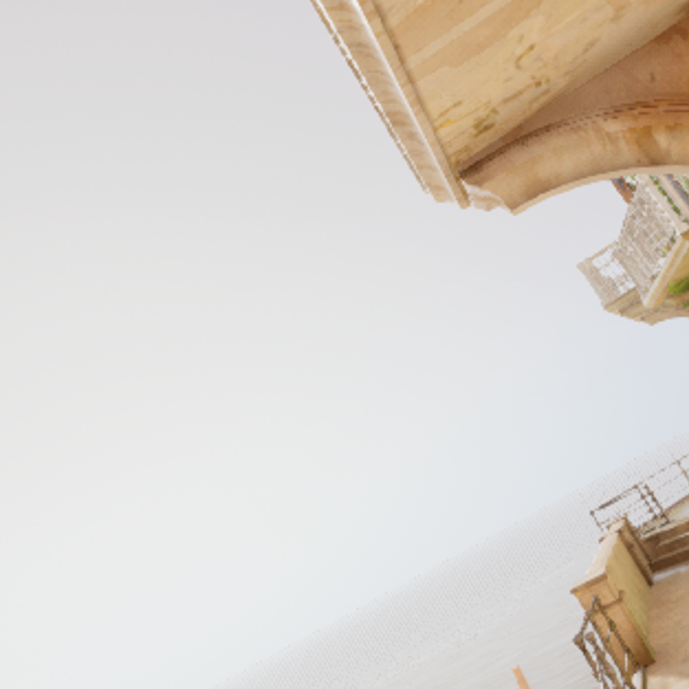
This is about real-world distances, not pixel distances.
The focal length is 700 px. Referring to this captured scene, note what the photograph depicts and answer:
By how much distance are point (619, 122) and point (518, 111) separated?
0.95 ft

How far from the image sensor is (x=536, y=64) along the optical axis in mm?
1853

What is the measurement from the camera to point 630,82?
201 centimetres

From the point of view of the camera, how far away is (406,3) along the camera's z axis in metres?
1.44

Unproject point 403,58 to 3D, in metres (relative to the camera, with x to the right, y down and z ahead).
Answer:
(0.14, -0.65, 1.59)

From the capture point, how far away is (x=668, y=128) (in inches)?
77.0

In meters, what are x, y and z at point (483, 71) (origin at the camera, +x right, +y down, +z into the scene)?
(0.36, -0.70, 1.77)

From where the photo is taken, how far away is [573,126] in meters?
2.03

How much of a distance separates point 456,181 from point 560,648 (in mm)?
62889

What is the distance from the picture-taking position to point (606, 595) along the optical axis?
355 inches

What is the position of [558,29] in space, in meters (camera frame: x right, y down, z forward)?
(0.55, -0.80, 1.76)

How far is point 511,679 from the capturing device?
55670 millimetres

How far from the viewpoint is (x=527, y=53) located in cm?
179

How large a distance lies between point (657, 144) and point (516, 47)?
56 centimetres

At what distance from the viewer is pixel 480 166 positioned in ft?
6.88
